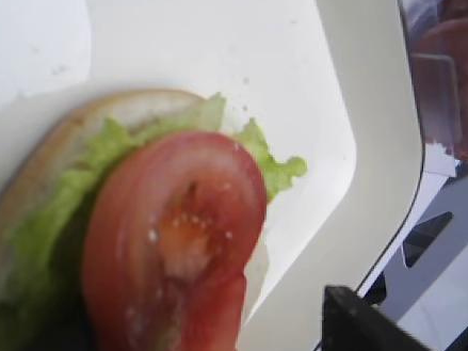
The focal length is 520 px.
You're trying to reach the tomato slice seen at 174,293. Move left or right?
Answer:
Should be left.
